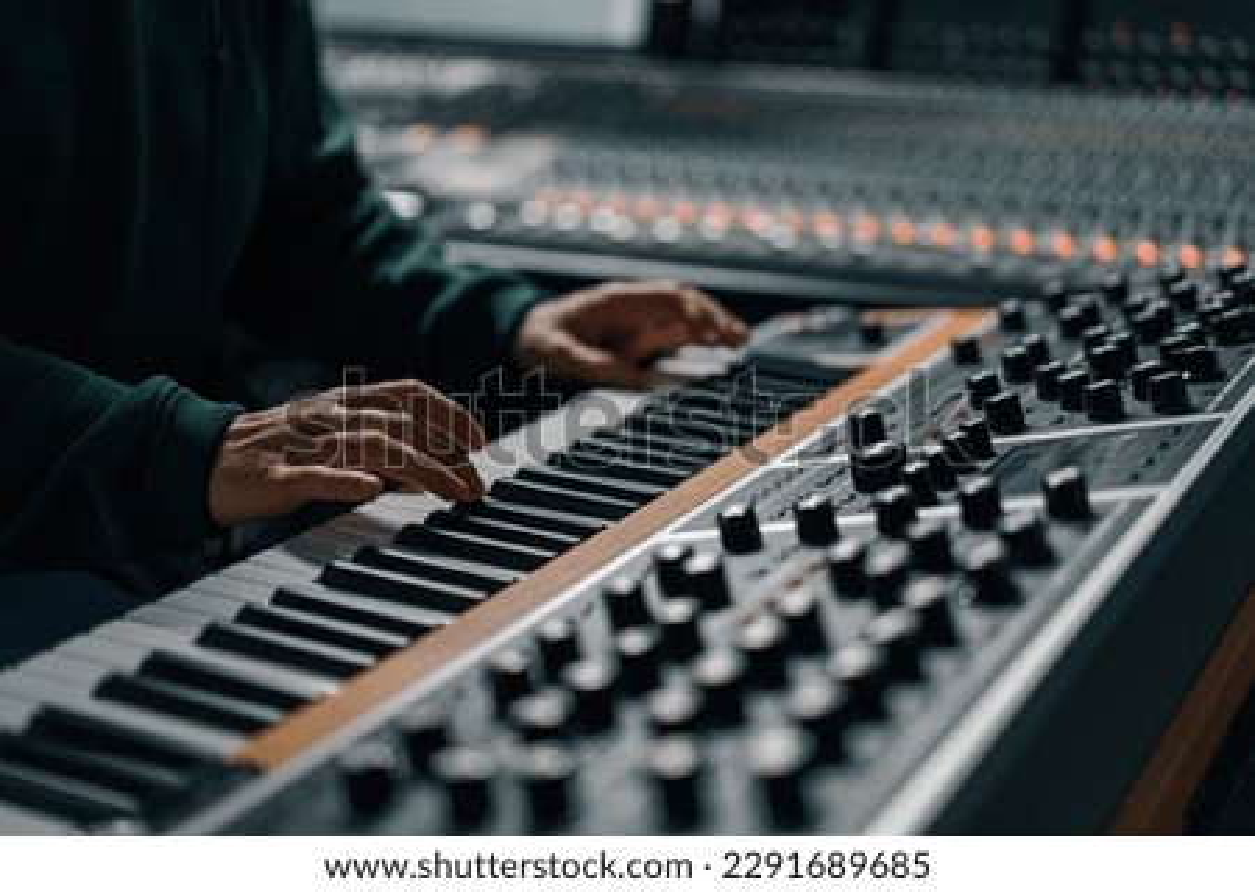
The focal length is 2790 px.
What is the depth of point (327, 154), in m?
2.007
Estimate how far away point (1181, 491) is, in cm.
131.4
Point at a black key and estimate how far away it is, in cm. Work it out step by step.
Position in the image: (400, 586)
Edge pixels: (324, 572), (475, 603)
Size in pixels = √((475 - 324)² + (603 - 572)²) = 154 px
True size ≈ 7.4 cm
Depth = focal length · true size / size in pixels = 2790 · 7.4 / 154 = 134.1 cm
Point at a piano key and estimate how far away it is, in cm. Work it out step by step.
Position in the image: (436, 567)
Edge pixels: (358, 553), (514, 581)
Size in pixels = √((514 - 358)² + (581 - 553)²) = 158 px
True size ≈ 7.8 cm
Depth = focal length · true size / size in pixels = 2790 · 7.8 / 158 = 137.7 cm
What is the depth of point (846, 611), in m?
1.199
